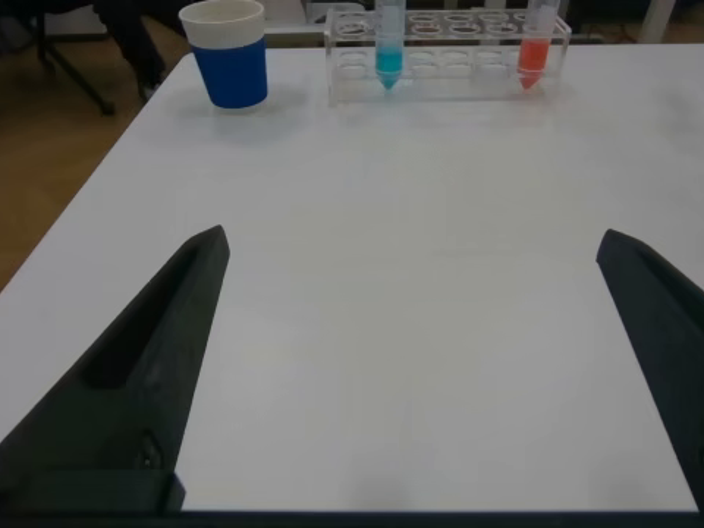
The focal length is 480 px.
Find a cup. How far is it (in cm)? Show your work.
Position in the image: (223, 22)
Opposite edges: (196, 56), (265, 52)
Apparent span = √((265 - 196)² + (56 - 52)²) = 69 px
Physical span ≈ 6.4 cm
Depth = focal length · physical span / apparent span = 480 · 6.4 / 69 = 44.5 cm
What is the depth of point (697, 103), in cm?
49.9
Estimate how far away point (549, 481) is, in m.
0.221
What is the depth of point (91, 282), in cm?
31.7
